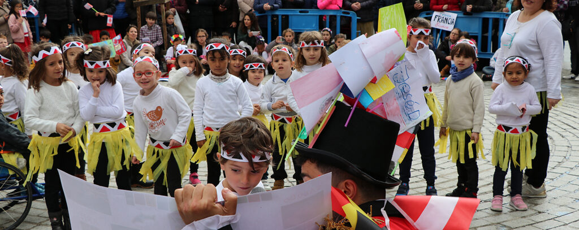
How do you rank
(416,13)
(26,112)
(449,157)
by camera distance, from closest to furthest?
(26,112) < (449,157) < (416,13)

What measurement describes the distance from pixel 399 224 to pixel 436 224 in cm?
15

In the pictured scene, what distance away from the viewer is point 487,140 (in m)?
7.57

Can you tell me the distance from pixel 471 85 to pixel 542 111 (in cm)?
71

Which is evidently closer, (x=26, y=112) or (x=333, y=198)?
(x=333, y=198)

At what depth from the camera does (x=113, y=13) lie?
1343 cm

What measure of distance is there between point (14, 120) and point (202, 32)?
22.7 feet

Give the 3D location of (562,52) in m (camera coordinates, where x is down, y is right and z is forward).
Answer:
(-0.61, 2.63, 4.97)

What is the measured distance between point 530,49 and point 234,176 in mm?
3613

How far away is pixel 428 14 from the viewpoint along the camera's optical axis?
1429 cm

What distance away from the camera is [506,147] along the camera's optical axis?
510cm

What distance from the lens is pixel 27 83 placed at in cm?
532

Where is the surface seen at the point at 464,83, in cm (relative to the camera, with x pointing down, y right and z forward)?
(-33, 182, 534)

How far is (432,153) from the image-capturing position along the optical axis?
5.57 meters

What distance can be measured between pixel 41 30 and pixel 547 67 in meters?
12.9

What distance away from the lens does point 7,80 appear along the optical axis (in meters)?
5.29

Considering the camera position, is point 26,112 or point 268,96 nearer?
point 26,112

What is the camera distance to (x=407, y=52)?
214 inches

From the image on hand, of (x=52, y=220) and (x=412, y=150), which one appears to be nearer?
(x=52, y=220)

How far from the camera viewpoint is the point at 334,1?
14.2 meters

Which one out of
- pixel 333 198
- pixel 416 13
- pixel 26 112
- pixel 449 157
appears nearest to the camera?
pixel 333 198

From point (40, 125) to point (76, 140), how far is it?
0.44 metres

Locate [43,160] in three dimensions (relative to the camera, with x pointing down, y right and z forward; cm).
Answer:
(42, -227, 476)
